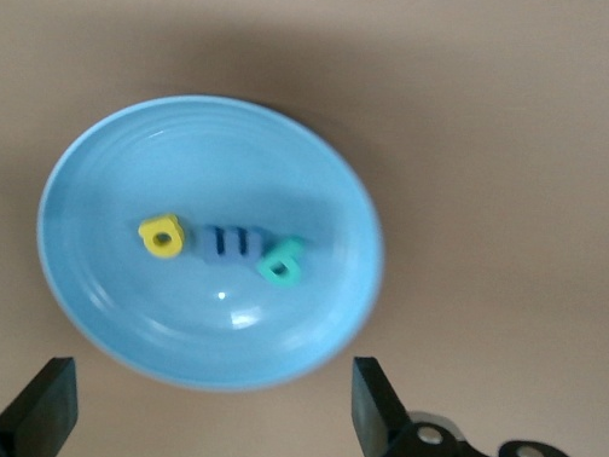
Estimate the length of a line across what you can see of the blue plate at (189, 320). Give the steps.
True size ~ 19.8 cm
Edge pixels: (37, 227), (381, 258)
Size in pixels = sqrt((381 - 37)**2 + (258 - 227)**2) = 345 px
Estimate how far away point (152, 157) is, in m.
0.268
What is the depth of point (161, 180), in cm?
27.5
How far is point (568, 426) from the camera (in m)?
0.344
